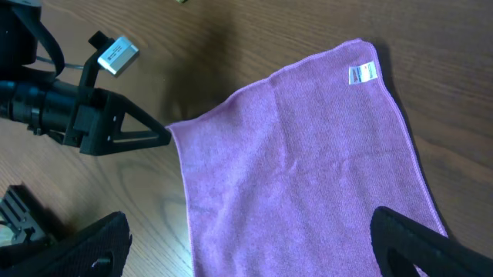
The lateral move that lines the hand up with the white tag @ (363, 72) is 149 millimetres to the right.
Going by the hand-eye camera, the hand must shift toward the white tag @ (363, 72) up.
For the fingertips to be even with the white tag @ (363, 72), the arm must advance 248 millimetres.
To center on the purple cloth @ (298, 156), the arm must translate right.
The along-axis distance from the fingertips to the purple cloth @ (298, 156) works out to 214 millimetres.
